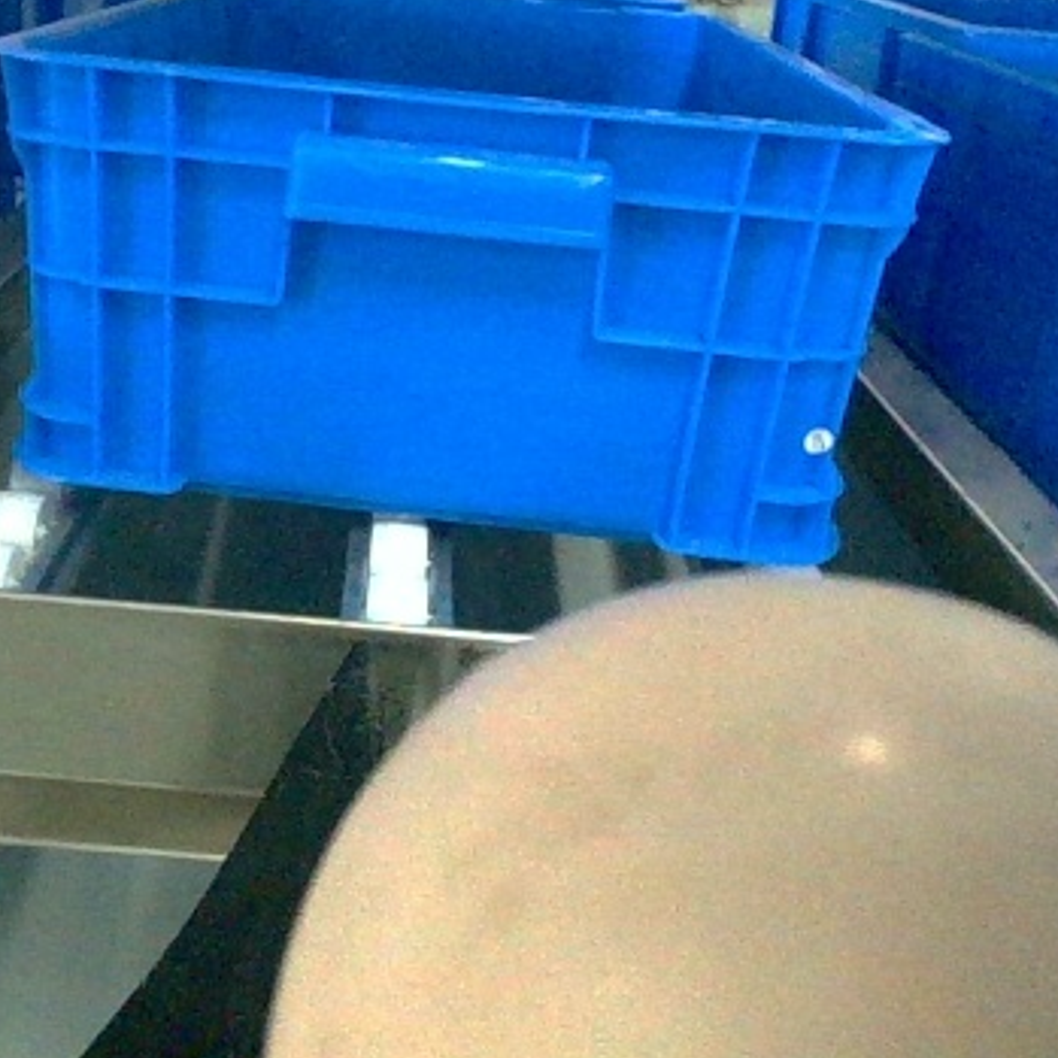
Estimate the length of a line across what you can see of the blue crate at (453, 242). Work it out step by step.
Real size ≈ 28.8 cm
Endpoints: (29, 194), (873, 291)
Apparent size = √((873 - 29)² + (291 - 194)²) = 850 px
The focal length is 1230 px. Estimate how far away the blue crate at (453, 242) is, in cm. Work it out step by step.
Distance = focal length · real size / apparent size = 1230 · 28.8 / 850 = 41.7 cm
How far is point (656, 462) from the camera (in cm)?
44.0
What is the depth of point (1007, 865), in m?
0.067
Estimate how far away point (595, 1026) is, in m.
0.065
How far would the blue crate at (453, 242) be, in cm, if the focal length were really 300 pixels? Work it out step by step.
Distance = focal length · real size / apparent size = 300 · 28.8 / 850 = 10.2 cm
